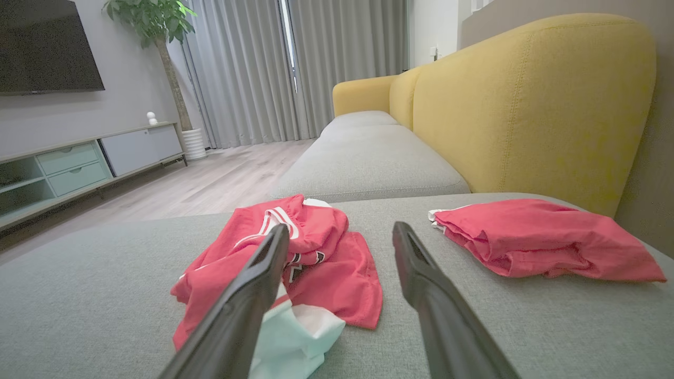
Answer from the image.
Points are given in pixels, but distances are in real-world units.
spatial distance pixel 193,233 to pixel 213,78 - 395.9 centimetres.
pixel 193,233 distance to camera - 44.2 centimetres.
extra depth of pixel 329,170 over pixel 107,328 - 51.4 centimetres.
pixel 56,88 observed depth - 189.9 centimetres.
